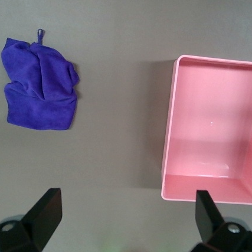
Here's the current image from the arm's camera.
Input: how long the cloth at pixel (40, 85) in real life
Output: 22.1 centimeters
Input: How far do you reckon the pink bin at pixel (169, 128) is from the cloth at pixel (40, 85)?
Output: 30.0 centimeters
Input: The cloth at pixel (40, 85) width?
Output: 15.8 centimeters
